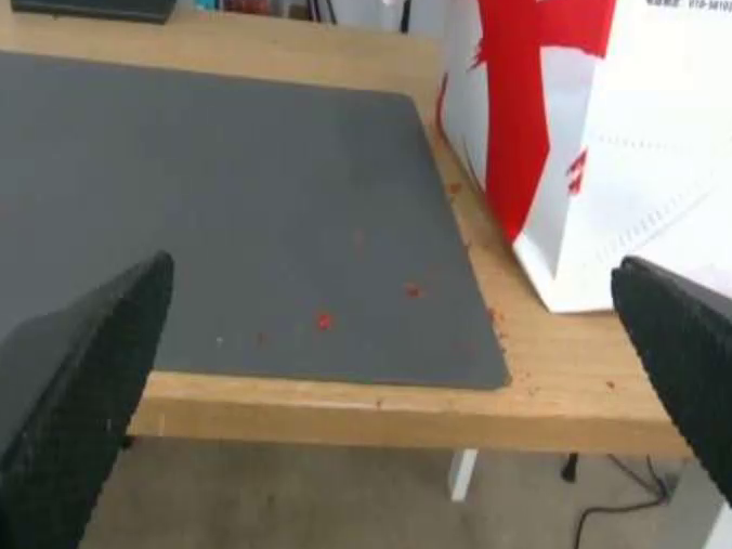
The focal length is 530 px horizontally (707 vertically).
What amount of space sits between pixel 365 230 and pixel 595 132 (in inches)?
6.49

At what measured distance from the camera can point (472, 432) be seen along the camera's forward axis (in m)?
0.286

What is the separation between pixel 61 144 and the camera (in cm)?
43.2

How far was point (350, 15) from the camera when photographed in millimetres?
2988

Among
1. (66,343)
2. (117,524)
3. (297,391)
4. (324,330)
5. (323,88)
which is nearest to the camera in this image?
(66,343)

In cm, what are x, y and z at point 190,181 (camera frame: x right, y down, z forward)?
(-14.2, -5.6, 42.1)

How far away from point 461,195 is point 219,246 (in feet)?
0.705

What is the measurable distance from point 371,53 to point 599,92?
506 millimetres

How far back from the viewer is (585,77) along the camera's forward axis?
305 millimetres

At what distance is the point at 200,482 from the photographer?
49.02 inches

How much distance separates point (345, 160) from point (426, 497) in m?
0.977

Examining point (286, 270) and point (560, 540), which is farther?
point (560, 540)

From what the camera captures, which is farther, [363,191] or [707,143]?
[363,191]

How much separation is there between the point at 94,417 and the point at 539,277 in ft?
1.036

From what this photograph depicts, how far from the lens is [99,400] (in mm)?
87

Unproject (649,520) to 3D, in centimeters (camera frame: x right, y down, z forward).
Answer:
(72.8, 47.5, 138.2)

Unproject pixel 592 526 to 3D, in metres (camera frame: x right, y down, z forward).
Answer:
(0.567, 0.474, 1.340)

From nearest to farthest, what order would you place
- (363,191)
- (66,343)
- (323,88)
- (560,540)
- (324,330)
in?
(66,343) < (324,330) < (363,191) < (323,88) < (560,540)

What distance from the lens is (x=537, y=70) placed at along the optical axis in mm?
327

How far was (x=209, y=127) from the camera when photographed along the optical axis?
0.500 metres

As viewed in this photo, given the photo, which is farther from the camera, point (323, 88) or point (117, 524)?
point (117, 524)

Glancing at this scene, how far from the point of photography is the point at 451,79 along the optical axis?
447 mm

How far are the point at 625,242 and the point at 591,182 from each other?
0.041 meters
